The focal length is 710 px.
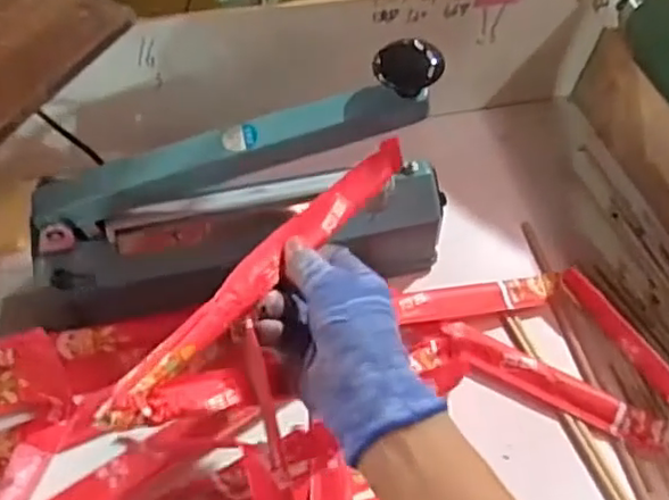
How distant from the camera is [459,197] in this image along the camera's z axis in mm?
658

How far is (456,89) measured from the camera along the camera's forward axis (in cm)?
67.9

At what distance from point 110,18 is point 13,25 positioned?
0.219 feet

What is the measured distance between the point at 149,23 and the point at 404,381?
1.167 ft

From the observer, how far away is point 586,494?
500 mm

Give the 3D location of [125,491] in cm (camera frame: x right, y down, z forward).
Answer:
(-13.6, 15.8, 46.6)

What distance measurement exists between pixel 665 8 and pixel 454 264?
26.4cm

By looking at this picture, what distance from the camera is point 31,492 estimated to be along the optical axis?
45.9cm

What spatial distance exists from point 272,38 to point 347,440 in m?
0.37

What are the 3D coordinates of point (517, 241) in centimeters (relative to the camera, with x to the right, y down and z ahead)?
(15.9, -0.7, 62.2)

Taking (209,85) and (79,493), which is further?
(209,85)

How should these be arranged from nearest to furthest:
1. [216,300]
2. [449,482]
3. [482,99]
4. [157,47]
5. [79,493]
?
[449,482]
[216,300]
[79,493]
[157,47]
[482,99]

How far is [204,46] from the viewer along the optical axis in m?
0.58

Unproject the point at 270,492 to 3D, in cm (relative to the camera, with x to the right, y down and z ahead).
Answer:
(-3.4, 13.0, 38.3)

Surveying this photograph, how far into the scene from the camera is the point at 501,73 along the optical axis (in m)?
0.69

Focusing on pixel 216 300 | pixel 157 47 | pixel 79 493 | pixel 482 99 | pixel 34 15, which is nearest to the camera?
pixel 216 300

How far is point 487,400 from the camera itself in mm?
530

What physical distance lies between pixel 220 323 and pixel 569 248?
368 millimetres

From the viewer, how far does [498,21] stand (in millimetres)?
641

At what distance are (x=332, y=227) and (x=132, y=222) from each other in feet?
0.50

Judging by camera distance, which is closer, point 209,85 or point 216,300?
point 216,300

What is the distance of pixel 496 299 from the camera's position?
1.892 ft

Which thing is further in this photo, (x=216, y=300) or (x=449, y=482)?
(x=216, y=300)
